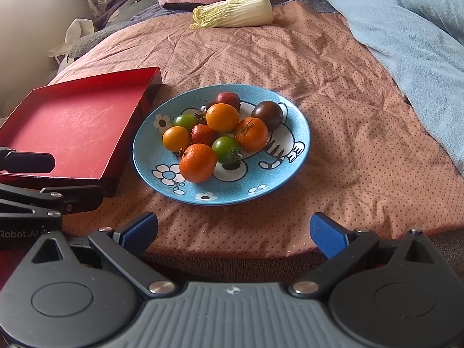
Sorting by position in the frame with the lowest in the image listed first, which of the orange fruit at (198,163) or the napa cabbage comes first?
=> the orange fruit
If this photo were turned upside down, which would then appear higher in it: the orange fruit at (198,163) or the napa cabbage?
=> the orange fruit
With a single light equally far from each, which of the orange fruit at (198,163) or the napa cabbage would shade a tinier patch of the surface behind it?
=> the orange fruit
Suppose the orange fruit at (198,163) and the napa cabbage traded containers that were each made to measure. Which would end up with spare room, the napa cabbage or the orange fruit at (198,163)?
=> the orange fruit
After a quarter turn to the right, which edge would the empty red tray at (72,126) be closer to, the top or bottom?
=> top
